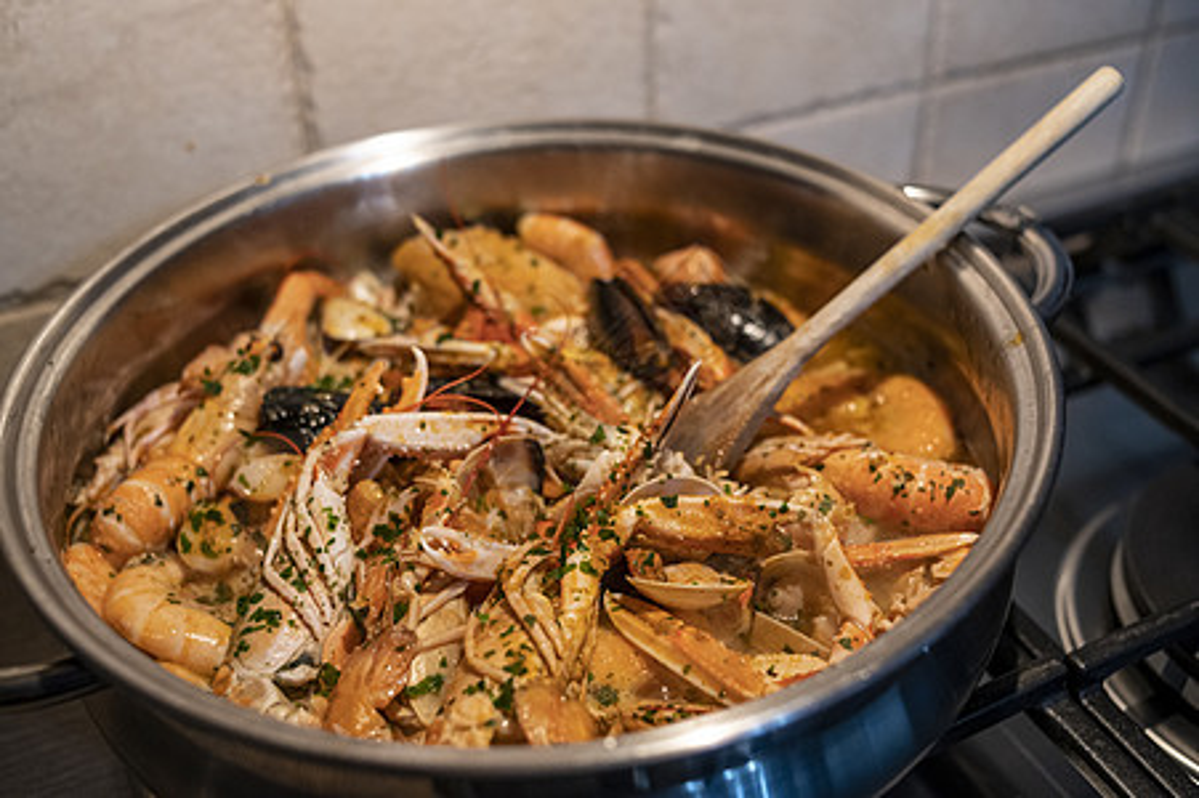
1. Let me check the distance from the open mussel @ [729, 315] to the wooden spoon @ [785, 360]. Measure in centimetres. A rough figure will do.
approx. 6 cm
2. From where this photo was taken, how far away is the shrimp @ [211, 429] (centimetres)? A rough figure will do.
approx. 51 cm
